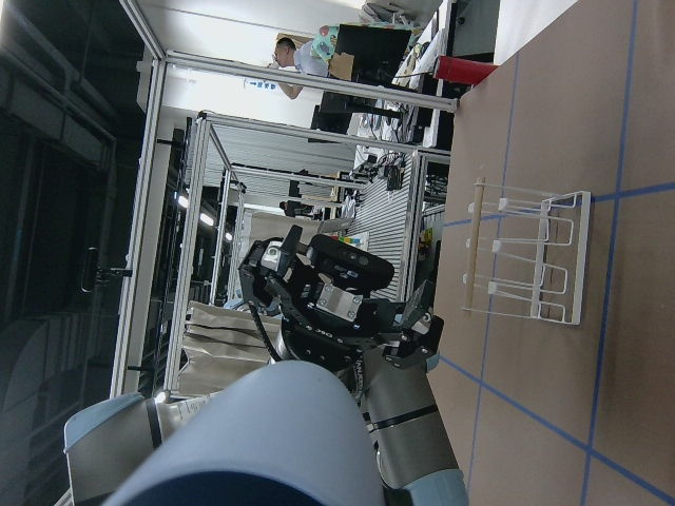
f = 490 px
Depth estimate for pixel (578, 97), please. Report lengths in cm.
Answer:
Estimated at 83 cm.
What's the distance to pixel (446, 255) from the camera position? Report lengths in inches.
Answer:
54 in.
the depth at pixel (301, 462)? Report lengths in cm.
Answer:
Looks like 11 cm.
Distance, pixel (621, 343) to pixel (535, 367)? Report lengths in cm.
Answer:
That's roughly 22 cm.
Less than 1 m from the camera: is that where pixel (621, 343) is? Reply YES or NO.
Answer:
YES
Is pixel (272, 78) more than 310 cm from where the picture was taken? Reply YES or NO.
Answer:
NO
